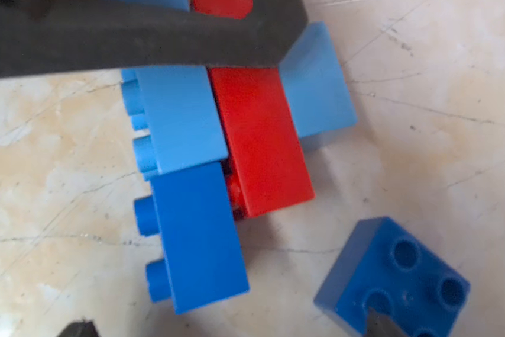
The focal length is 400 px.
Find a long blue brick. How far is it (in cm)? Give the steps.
Position in the image: (312, 77)
Edge pixels: (283, 89), (341, 71)
Size in pixels = √((341 - 283)² + (89 - 71)²) = 61 px
Physical size ≈ 1.9 cm
Distance from the camera = focal length · physical size / size in pixels = 400 · 1.9 / 61 = 12.5 cm
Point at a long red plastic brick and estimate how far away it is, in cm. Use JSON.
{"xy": [269, 178], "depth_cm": 10.9}
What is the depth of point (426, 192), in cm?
14.6
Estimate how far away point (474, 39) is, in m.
0.168
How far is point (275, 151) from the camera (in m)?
0.111
